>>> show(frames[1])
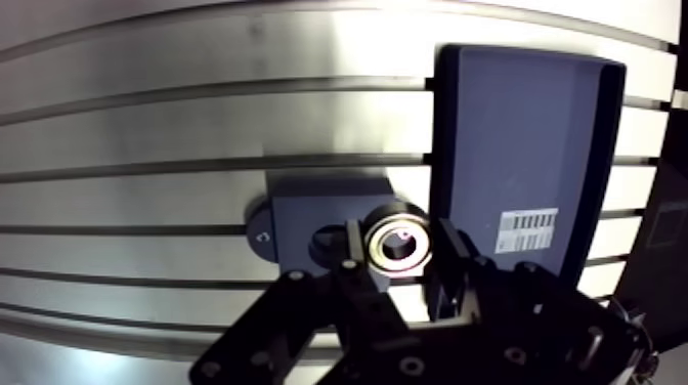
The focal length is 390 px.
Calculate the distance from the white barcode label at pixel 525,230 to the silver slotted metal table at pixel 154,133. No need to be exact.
about 28 cm

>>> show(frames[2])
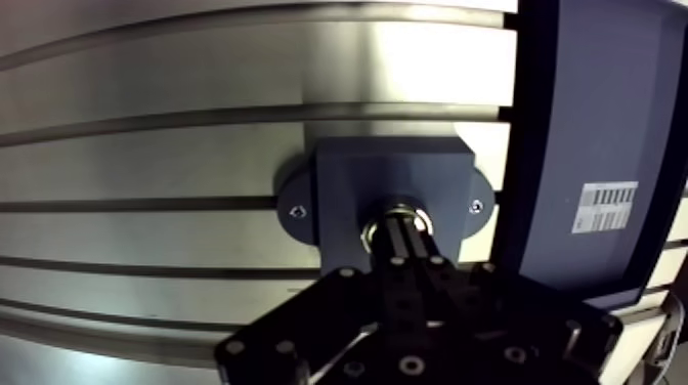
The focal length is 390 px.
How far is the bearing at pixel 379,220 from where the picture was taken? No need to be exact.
about 18 cm

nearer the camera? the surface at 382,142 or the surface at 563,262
the surface at 382,142

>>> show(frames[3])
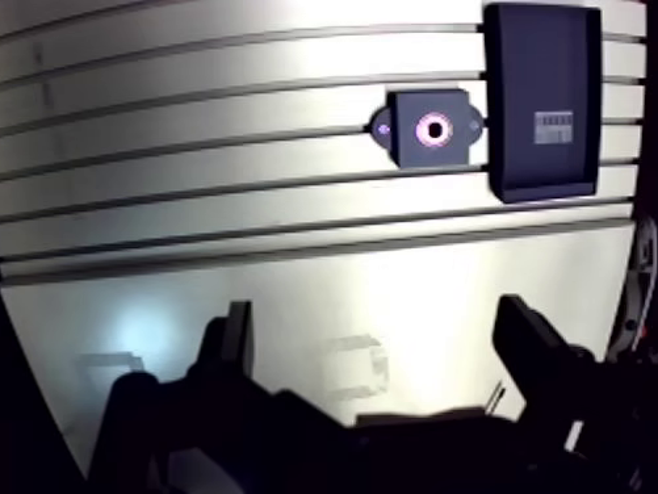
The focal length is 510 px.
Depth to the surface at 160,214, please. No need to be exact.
about 51 cm

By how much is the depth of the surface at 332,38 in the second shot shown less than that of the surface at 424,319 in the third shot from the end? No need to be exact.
14 cm

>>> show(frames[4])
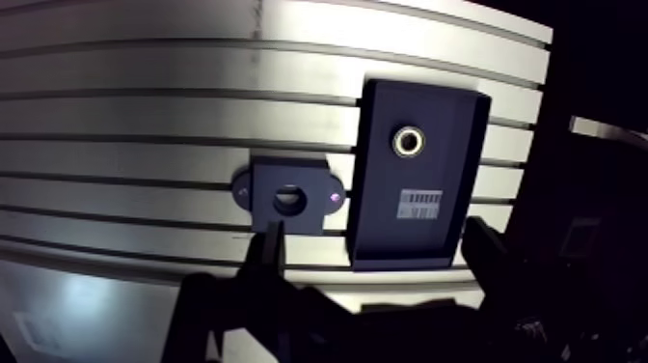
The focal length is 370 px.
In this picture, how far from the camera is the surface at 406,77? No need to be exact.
about 35 cm

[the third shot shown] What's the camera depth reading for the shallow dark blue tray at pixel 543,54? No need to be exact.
about 47 cm

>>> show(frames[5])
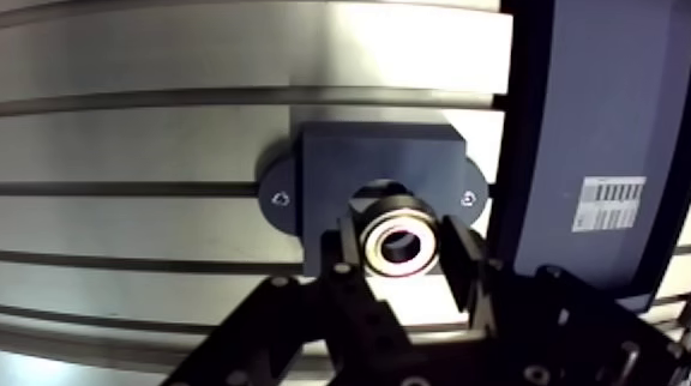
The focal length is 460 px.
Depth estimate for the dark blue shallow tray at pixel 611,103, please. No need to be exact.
about 22 cm

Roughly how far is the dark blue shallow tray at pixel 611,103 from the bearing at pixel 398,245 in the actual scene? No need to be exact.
about 15 cm

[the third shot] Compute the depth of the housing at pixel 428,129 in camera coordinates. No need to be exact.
about 48 cm

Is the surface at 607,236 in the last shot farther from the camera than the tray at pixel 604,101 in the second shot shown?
yep

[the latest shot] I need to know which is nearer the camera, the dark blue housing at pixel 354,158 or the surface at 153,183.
the dark blue housing at pixel 354,158

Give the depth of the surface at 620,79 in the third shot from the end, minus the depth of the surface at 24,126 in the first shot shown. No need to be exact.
27 cm

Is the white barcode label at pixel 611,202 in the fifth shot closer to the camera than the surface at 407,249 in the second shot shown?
nope

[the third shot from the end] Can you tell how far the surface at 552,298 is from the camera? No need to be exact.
about 60 cm

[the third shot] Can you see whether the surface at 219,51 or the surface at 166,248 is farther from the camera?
the surface at 166,248

